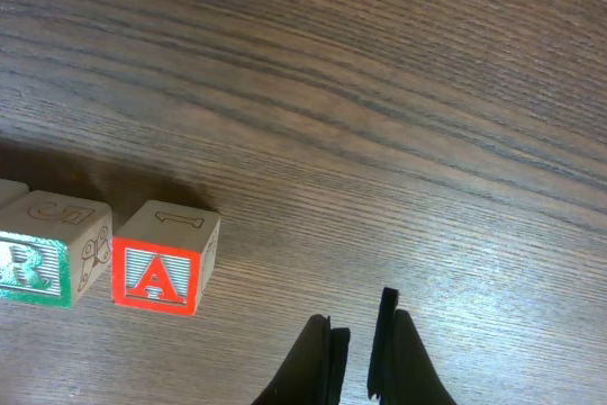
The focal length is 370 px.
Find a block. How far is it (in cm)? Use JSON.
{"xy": [45, 236], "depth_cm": 12.2}
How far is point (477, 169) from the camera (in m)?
0.151
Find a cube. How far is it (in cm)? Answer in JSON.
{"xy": [0, 191], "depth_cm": 13.4}
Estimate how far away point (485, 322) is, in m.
0.188
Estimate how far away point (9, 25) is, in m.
0.119
